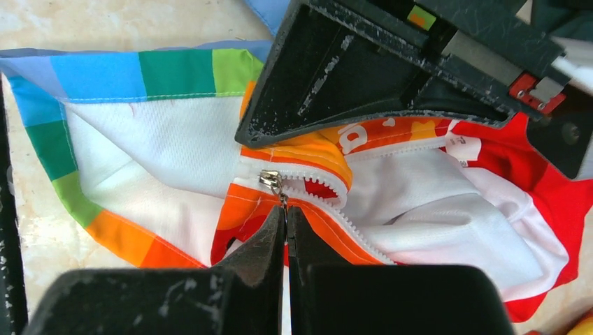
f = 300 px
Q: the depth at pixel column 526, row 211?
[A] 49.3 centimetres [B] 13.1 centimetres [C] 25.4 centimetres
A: C
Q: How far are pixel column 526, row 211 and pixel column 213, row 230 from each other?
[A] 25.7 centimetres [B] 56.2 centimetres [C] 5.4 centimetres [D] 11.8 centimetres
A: A
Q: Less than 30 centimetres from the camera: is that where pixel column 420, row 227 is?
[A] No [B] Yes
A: B
